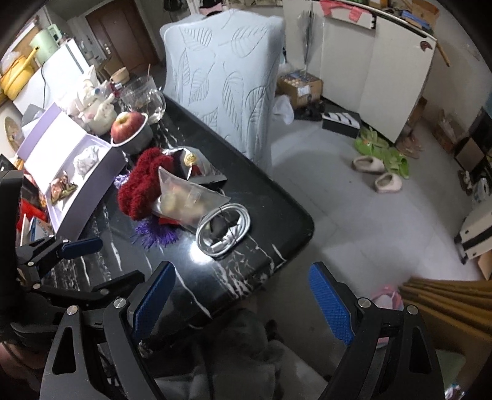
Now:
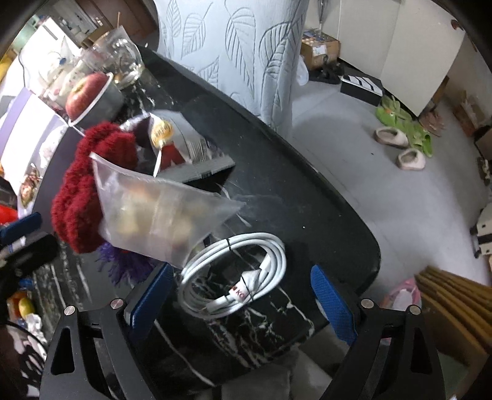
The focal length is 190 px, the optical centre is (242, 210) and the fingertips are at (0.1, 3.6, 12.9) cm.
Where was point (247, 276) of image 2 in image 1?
[231, 228]
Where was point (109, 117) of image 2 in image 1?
[144, 144]
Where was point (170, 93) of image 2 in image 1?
[186, 133]
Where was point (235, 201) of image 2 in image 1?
[227, 196]
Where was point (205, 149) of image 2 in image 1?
[212, 169]
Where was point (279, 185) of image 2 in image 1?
[252, 187]
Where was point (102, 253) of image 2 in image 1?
[139, 230]
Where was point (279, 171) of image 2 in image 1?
[252, 181]
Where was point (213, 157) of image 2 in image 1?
[216, 174]
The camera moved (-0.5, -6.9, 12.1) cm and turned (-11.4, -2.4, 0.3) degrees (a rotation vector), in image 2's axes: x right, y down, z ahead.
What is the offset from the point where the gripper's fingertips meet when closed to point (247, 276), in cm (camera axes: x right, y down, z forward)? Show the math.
In image 1: (231, 228)
Lens distortion: small
With the camera's turn undone = (231, 228) rotated by (11.4, 2.4, -0.3) degrees = (239, 190)
Parallax in y = 190 - 276 = -86 px
Pixels from centre = 190 - 210 = -20 px
Depth = (focal length * move down - pixels from centre * move ahead) / parallax = (190 * (-6.9) - (-20) * 12.1) / (-86) = (-1311 - (-242)) / (-86) = -1069 / (-86) = 12.4 cm
Right of the camera: about 0.3 cm
Down from the camera: about 4.5 cm
Offset = (right, down, depth) - fingertips = (0.3, 4.5, 12.4) - (0.1, 3.6, 12.9) = (0.2, 0.9, -0.5) cm
Would closing now pinch that exact spot? yes
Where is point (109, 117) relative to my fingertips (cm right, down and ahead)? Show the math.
In image 1: (144, 144)
Lens distortion: too large to triangulate
Depth by eye: about 19.6 cm
Right of the camera: about -18.7 cm
Down from the camera: about -13.2 cm
Offset = (right, down, depth) - fingertips = (-18.7, -13.2, 19.6) - (0.1, 3.6, 12.9) = (-18.8, -16.8, 6.7) cm
Would closing now pinch that exact spot? no
